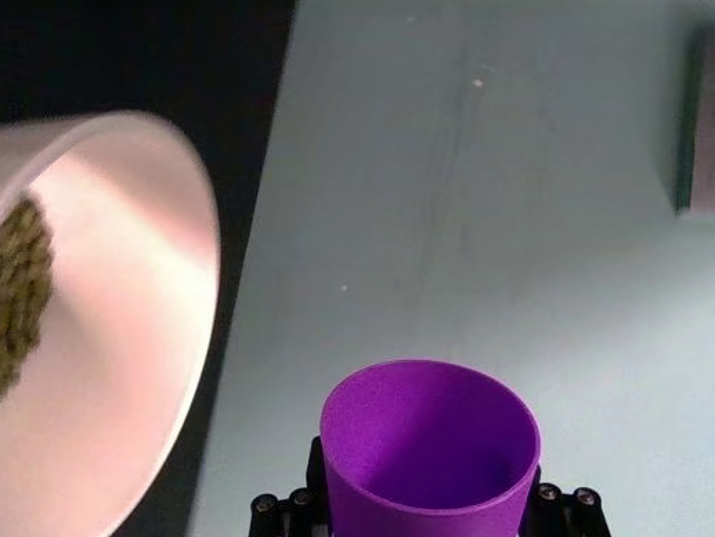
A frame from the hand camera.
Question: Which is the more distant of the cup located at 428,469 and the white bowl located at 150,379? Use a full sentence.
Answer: Seen from the camera, of the cup located at 428,469 and the white bowl located at 150,379 the further one is the white bowl.

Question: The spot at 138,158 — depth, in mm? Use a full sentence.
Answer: From the viewpoint of this photo, the spot at 138,158 is 184 mm away.

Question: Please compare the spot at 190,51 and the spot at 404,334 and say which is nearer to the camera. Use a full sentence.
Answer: From the camera's viewpoint, the closer of the spot at 190,51 and the spot at 404,334 is the spot at 190,51.

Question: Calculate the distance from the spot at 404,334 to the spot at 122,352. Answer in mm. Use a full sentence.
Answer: Going straight from the spot at 404,334 to the spot at 122,352 covers 544 mm.

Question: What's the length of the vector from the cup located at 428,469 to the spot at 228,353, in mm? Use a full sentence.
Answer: The spot at 228,353 lies at a distance from the cup located at 428,469 of about 645 mm.

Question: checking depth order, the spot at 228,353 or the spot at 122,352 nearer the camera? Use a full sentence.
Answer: Of the two, the spot at 228,353 and the spot at 122,352, the one nearest the camera is the spot at 122,352.

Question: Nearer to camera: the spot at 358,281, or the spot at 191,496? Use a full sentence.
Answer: Looking at the spot at 358,281 and the spot at 191,496, what sits nearer the lens is the spot at 191,496.

